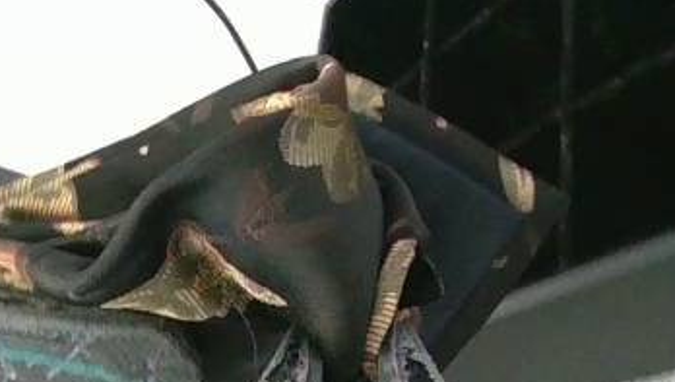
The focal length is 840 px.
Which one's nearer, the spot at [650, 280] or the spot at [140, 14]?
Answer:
the spot at [650, 280]
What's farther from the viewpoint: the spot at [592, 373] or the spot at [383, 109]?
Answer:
the spot at [592, 373]
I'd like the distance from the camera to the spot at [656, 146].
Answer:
about 289 mm
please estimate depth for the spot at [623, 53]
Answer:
about 326 mm
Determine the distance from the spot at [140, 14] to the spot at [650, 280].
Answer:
about 409 mm
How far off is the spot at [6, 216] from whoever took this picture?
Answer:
about 142 mm
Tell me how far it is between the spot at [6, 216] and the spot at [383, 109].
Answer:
about 65 mm
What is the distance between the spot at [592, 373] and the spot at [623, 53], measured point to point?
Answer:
about 125 mm
